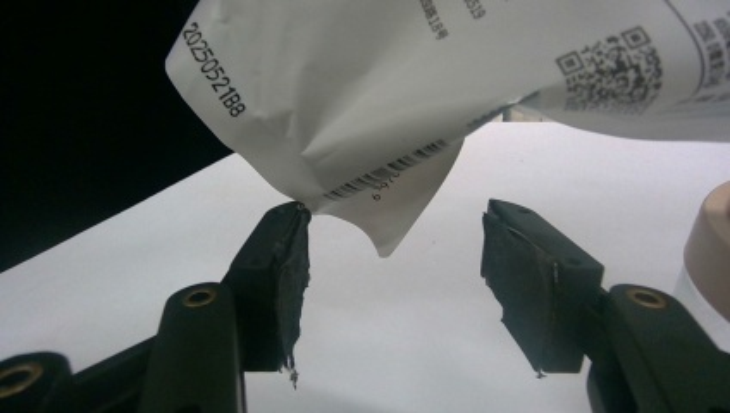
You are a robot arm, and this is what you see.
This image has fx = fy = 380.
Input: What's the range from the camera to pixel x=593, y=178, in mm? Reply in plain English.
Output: Pixel x=593, y=178 sits 313mm from the camera.
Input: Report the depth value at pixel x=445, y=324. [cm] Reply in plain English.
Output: The camera is separated from pixel x=445, y=324 by 19.2cm.
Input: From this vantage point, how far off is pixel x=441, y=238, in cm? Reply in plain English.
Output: Pixel x=441, y=238 appears at a camera distance of 26.1cm.
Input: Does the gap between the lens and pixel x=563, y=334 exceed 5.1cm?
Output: Yes.
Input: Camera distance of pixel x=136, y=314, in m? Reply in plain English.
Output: The range from the camera to pixel x=136, y=314 is 0.227m.
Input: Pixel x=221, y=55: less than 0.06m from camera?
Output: No.
